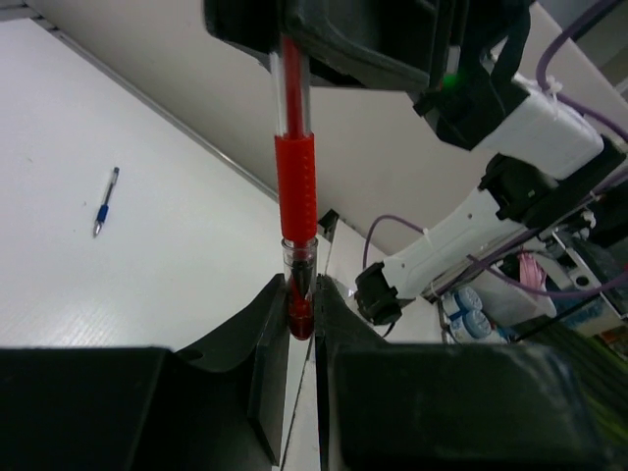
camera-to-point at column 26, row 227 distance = 45.5 cm
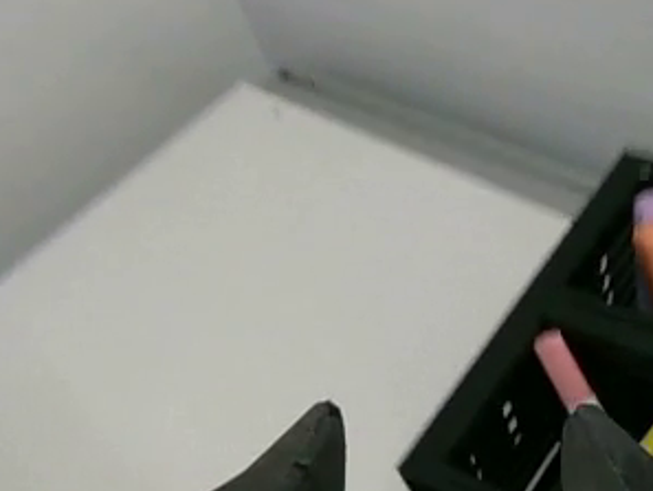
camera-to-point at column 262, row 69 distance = 93.4 cm
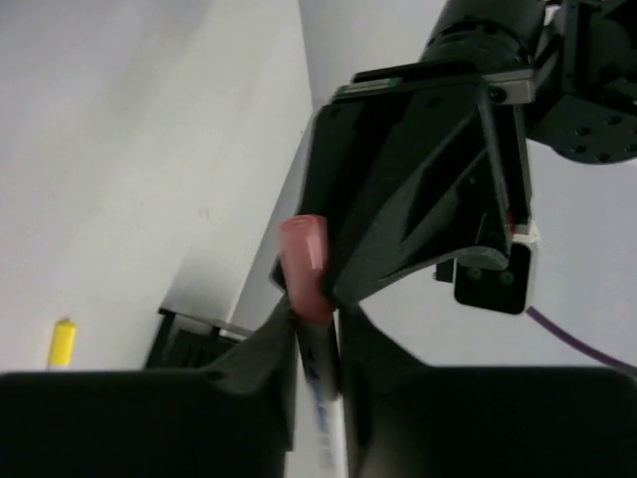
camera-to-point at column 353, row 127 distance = 13.5 cm
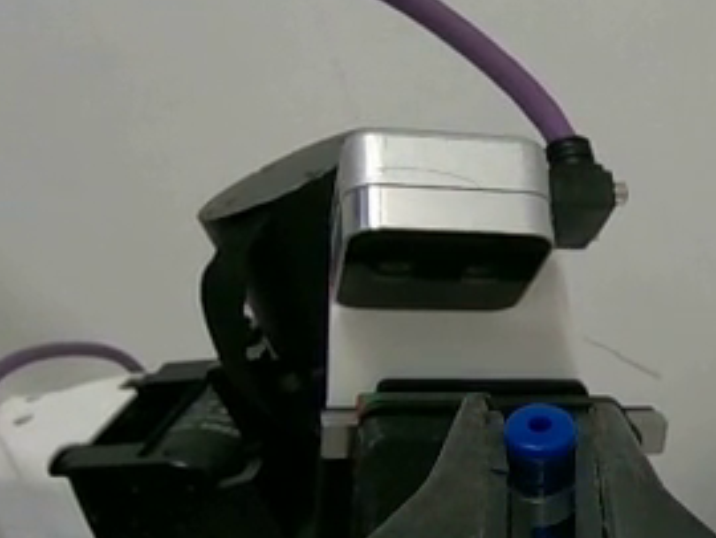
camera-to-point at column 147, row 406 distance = 35.5 cm
